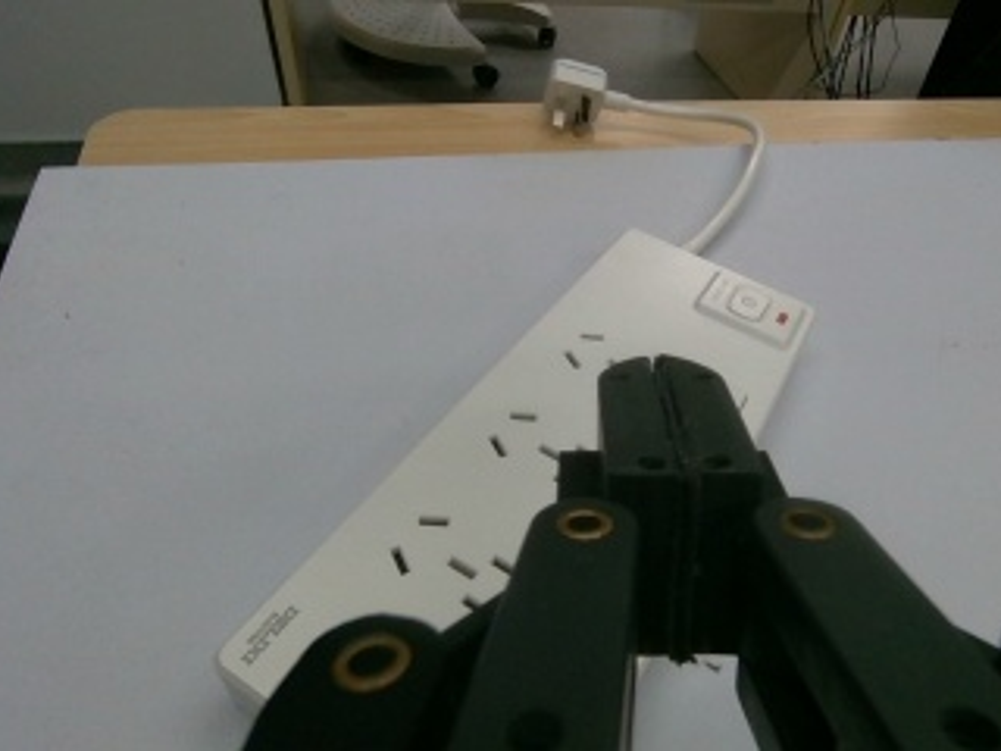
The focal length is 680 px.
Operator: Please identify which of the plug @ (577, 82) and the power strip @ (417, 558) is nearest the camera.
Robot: the power strip
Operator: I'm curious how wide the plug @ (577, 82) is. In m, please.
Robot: 0.037 m
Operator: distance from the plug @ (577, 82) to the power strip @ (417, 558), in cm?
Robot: 32.5 cm
